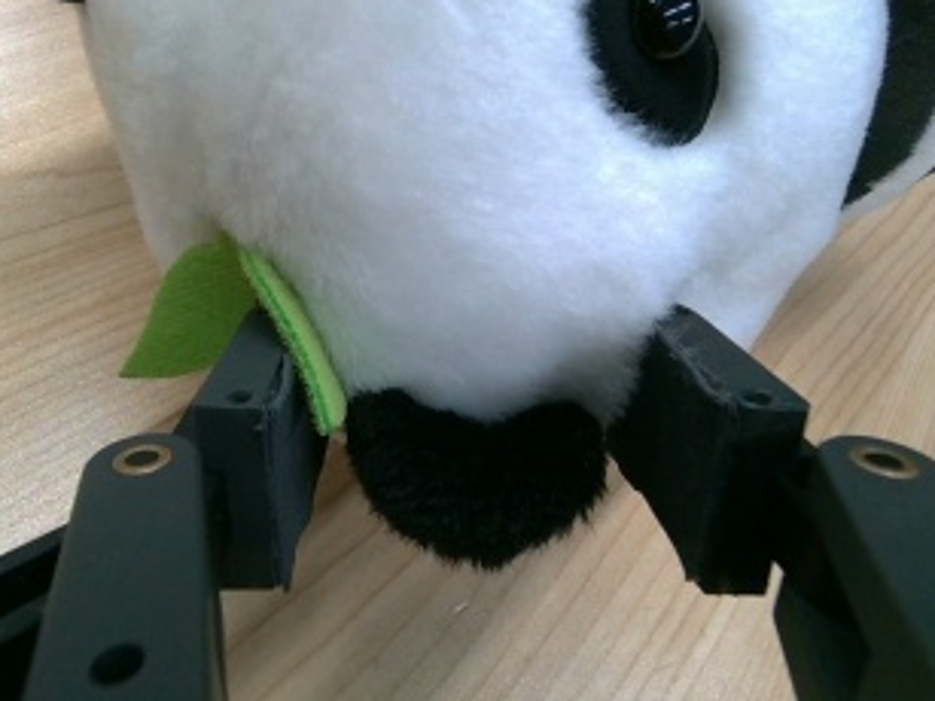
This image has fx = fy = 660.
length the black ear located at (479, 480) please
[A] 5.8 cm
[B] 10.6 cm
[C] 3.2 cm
[C]
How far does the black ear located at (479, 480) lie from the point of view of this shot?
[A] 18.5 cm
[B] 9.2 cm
[B]
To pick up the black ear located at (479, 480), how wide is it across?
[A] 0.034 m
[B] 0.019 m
[B]
